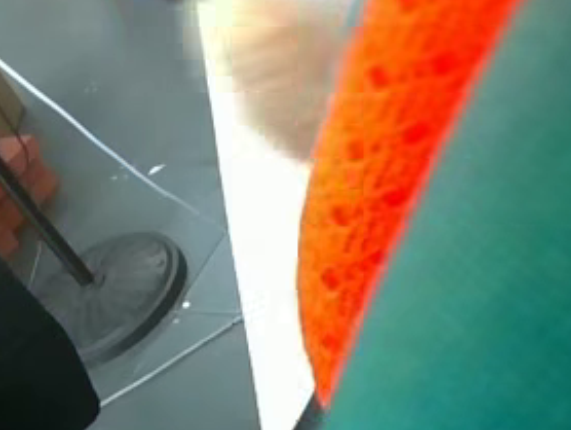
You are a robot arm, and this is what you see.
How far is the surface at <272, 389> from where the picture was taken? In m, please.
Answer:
0.338 metres
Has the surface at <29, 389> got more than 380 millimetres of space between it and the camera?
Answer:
yes
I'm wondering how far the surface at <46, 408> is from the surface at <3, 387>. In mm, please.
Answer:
58 millimetres
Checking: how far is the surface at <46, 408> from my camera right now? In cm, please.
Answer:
82.0 centimetres
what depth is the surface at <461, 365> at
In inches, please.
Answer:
2.1 inches
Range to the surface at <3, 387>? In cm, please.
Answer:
77.8 centimetres
